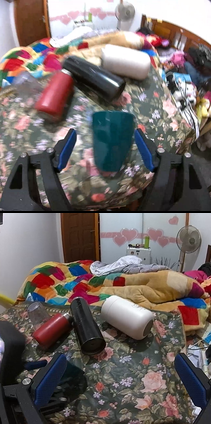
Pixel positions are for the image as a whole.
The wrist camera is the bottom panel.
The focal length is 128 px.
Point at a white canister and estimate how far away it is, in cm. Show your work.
Position in the image: (127, 320)
Edges: (120, 330), (133, 303)
Size in the image = √((133 - 120)² + (330 - 303)²) = 30 px
Actual size ≈ 7.8 cm
Depth = focal length × actual size / size in the image = 128 × 7.8 / 30 = 33.3 cm
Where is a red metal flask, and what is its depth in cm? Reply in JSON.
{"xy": [51, 329], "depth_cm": 29.8}
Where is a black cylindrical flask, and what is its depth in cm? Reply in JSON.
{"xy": [87, 326], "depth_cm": 29.5}
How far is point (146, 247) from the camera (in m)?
1.60
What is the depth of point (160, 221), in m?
1.55
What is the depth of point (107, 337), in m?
0.34
